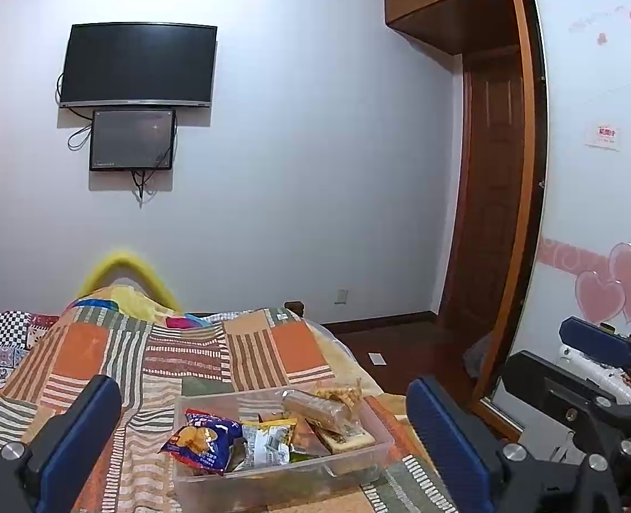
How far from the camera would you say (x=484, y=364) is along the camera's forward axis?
1359mm

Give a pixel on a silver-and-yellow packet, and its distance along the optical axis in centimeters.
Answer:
[271, 442], 33.5 centimeters

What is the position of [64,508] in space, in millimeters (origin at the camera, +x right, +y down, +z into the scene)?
(-63, 65, 53)

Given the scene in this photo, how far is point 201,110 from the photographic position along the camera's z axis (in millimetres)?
1513

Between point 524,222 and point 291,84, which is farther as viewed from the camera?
point 291,84

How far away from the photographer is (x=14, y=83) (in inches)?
40.19

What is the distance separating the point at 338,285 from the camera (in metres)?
2.114

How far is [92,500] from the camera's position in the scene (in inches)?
11.12

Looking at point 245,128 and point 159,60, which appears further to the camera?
point 245,128

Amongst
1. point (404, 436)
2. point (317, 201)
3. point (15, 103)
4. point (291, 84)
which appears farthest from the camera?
point (317, 201)

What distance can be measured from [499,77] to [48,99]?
2604mm

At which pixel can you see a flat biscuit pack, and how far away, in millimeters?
[347,442], 365 millimeters

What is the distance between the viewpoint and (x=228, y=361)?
75.9 cm

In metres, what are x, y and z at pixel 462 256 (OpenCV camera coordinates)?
(1.032, -0.013, 2.272)

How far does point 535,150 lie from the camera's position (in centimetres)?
113.0

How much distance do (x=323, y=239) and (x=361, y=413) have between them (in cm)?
158.5

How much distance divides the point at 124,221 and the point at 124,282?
302 mm

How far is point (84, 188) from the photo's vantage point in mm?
1335

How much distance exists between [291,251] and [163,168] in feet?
2.697
